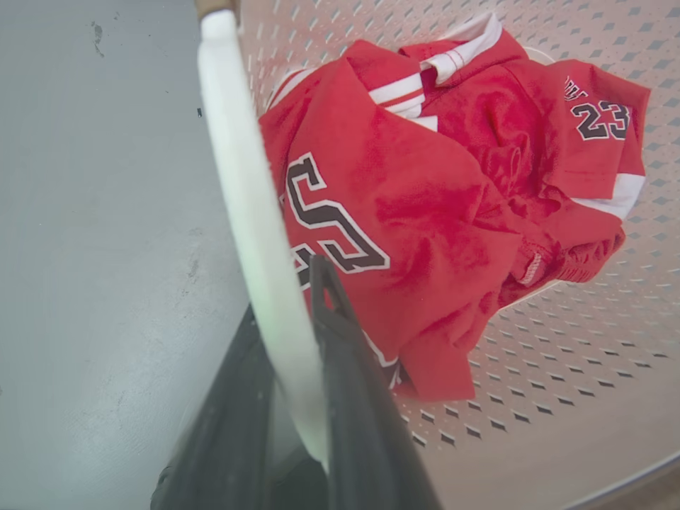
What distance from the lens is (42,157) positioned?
35.5 centimetres

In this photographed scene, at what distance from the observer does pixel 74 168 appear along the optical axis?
14.13 inches

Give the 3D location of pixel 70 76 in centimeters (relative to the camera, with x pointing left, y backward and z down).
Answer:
(31.0, -36.0, -20.7)

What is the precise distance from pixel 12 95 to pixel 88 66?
95 mm

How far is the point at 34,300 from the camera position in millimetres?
329

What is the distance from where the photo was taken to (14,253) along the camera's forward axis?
0.331m

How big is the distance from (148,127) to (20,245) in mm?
186

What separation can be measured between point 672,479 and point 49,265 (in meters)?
0.536

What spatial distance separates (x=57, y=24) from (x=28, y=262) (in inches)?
10.95

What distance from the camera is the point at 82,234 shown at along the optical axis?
34.6cm

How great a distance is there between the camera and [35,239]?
337 millimetres

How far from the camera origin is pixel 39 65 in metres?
0.353

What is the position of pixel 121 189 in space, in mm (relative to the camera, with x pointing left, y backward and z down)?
(243, -363, -73)

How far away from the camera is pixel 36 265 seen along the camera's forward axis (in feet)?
1.091

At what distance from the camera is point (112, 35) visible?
0.365 meters

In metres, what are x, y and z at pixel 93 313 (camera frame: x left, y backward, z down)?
(0.258, -0.341, 0.062)
